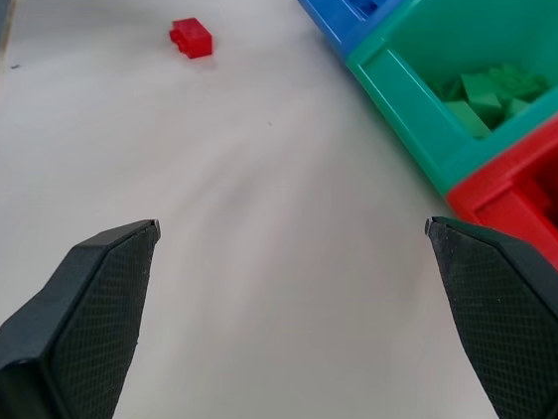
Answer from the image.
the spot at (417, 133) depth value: 219 mm
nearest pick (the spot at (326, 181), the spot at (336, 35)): the spot at (326, 181)
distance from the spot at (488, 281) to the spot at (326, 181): 159 mm
